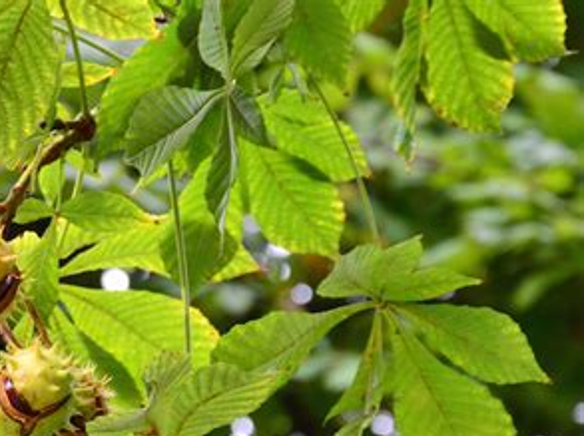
i need the depth for the midrib of leaf located at (x=439, y=407) around 1.25 m
Do you think pixel (x=461, y=40) or the spiky seed pod located at (x=42, y=393) is closer to the camera? the spiky seed pod located at (x=42, y=393)
Pixel (x=270, y=198): more than 0.6 m from the lens or not? yes
In this image, is pixel (x=463, y=435) over 0.6 m away from the camera? yes
Can you estimate how far the spiky seed pod located at (x=42, y=393) is from the midrib of leaf located at (x=439, y=407)? around 0.26 m
Can you measure the thin twig located at (x=180, y=257) to pixel (x=443, y=367)? around 0.16 m
